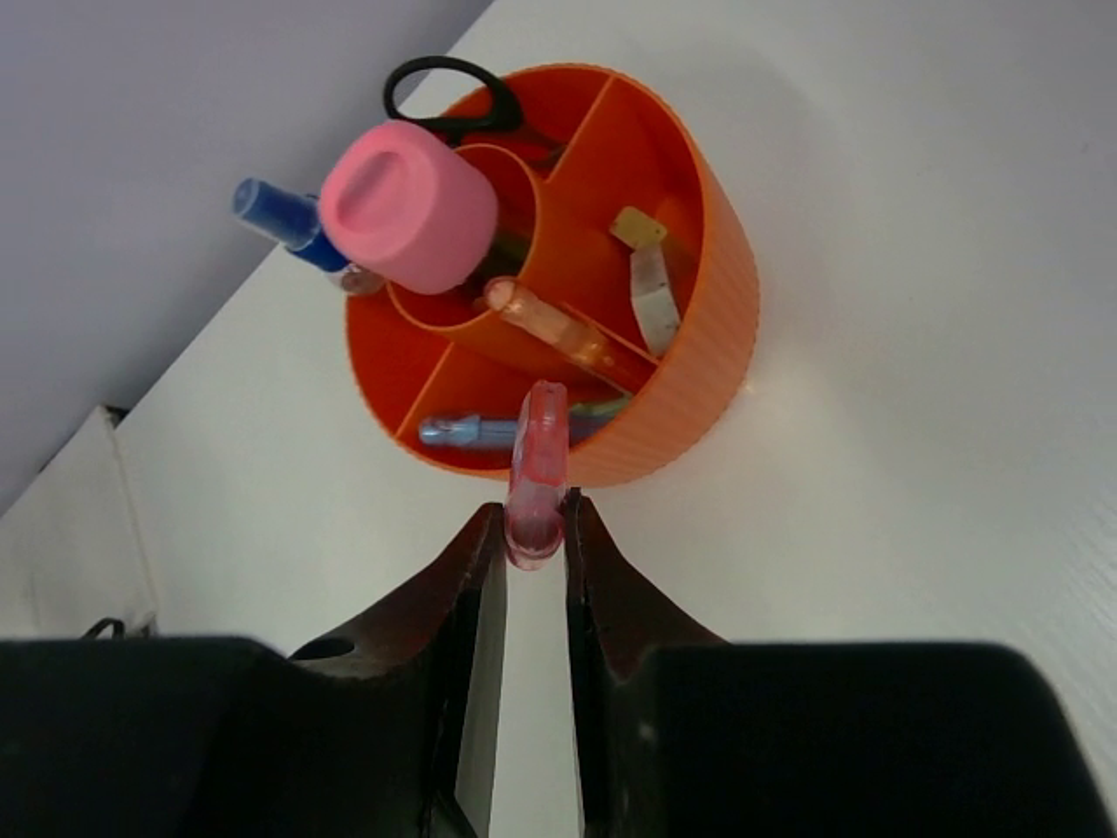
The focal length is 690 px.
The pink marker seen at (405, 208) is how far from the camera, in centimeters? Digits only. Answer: 18.1
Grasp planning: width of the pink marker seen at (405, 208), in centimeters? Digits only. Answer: 4.5
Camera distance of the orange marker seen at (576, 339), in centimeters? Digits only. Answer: 20.2
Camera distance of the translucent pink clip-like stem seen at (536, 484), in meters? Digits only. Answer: 0.144
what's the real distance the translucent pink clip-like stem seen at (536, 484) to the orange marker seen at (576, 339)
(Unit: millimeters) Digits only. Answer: 69
